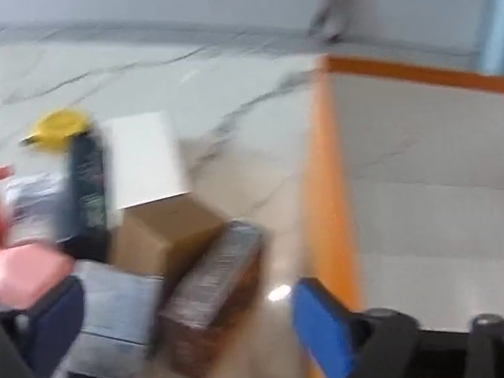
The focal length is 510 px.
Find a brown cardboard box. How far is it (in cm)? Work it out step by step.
Pixel: (160, 237)
Endpoints: (124, 210), (196, 262)
Apparent size = √((196 − 124)² + (262 − 210)²) = 89 px
Physical size ≈ 5.4 cm
Depth = focal length × physical size / apparent size = 510 × 5.4 / 89 = 30.9 cm
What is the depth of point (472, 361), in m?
0.070
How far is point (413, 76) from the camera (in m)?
0.388
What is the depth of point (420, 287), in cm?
33.8
